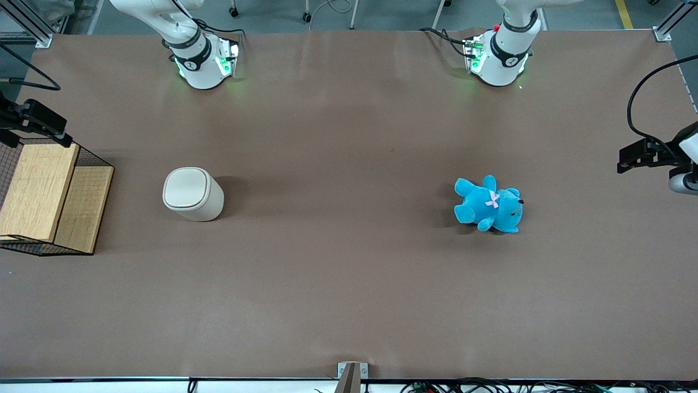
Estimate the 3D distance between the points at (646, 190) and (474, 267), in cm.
61.1
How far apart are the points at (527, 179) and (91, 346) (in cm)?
137.3
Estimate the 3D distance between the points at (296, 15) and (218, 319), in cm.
214.8
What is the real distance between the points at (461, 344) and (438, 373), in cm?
10.1
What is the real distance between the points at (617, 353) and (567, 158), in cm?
58.3
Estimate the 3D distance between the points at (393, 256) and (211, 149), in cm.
70.0
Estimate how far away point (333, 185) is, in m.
1.15
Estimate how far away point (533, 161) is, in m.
1.17
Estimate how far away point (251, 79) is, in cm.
130.6
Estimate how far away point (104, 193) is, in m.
1.15
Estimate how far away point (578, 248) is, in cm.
106.8
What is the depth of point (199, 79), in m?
1.25
